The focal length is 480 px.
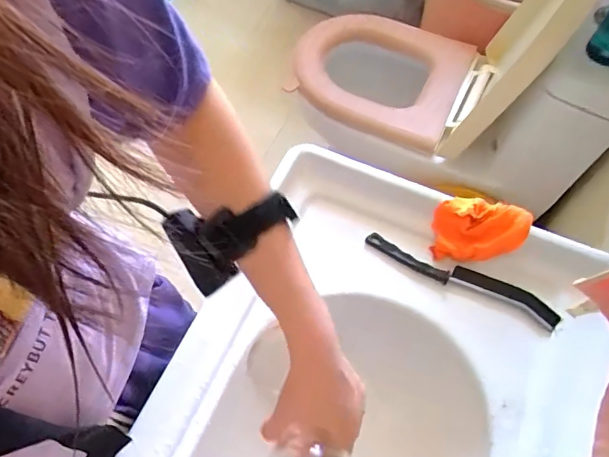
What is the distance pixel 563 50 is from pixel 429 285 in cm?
51.4

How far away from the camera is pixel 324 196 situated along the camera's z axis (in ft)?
2.012

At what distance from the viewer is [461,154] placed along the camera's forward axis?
41.73 inches

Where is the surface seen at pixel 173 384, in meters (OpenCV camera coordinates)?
(-0.139, 0.166, 0.510)

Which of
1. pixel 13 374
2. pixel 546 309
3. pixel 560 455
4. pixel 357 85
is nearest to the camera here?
pixel 13 374

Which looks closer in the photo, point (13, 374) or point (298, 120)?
point (13, 374)

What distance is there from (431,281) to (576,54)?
1.661 feet

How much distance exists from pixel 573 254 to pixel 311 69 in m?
0.748

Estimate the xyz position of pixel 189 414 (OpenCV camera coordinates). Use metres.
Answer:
(-0.120, 0.194, 0.501)

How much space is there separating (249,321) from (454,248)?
25.3cm

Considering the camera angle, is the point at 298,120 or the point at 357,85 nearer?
the point at 298,120

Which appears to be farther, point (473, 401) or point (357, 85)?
point (357, 85)

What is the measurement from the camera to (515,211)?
540 millimetres

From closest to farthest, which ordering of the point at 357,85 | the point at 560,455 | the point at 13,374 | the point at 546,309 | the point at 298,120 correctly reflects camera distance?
the point at 13,374 < the point at 560,455 < the point at 546,309 < the point at 298,120 < the point at 357,85

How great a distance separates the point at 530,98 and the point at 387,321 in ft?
1.894

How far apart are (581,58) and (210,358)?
0.748 metres

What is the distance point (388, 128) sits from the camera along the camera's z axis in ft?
3.481

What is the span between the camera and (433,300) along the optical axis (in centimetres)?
55.7

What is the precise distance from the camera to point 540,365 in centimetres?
51.5

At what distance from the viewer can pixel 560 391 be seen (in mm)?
498

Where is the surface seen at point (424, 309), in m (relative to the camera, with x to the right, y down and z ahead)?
(0.139, 0.093, 0.554)

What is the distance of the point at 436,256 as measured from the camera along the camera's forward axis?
1.869 ft

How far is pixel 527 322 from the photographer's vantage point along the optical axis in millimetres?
542
